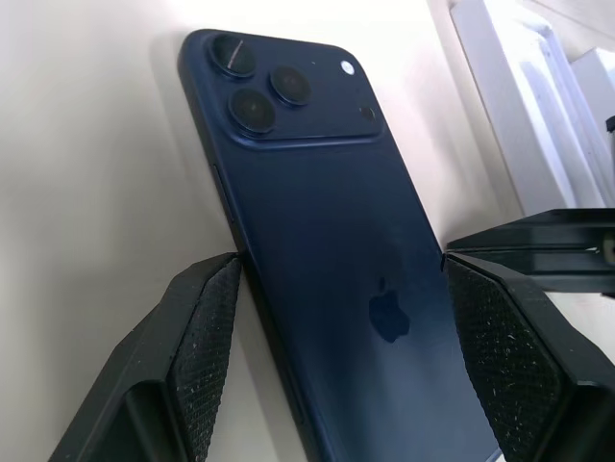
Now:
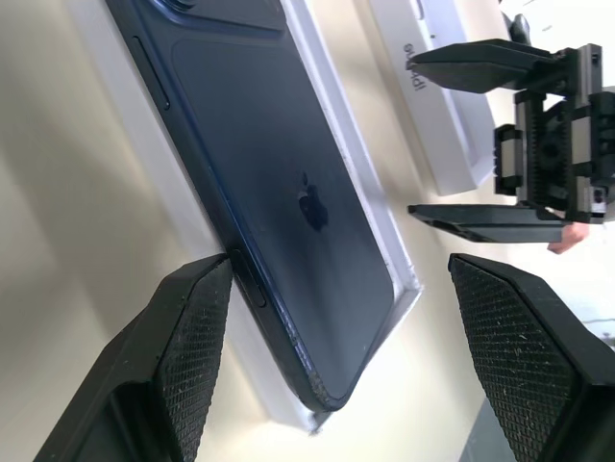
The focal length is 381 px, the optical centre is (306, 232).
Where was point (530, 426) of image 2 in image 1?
on the gripper
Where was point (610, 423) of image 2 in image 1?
on the gripper
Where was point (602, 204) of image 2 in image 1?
out of view
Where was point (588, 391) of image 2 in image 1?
on the gripper
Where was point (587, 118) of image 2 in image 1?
out of view
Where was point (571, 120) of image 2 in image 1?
out of view
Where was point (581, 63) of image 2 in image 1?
out of view
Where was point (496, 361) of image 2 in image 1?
on the gripper
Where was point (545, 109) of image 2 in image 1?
out of view
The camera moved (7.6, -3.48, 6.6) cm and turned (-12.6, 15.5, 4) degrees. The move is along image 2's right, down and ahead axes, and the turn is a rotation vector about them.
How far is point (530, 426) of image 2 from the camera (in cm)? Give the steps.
Match in image 1: it moves with the camera, so can't triangulate
Estimated depth ≈ 6.7 cm
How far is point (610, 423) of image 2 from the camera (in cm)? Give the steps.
Match in image 1: it moves with the camera, so can't triangulate
Estimated depth ≈ 5.5 cm
